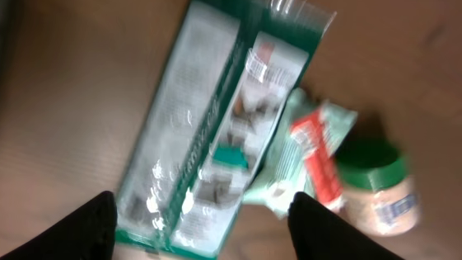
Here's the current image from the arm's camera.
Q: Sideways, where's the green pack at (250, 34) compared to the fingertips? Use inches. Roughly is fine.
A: Approximately 2 in right.
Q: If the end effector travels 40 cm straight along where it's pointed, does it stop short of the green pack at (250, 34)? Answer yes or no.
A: No.
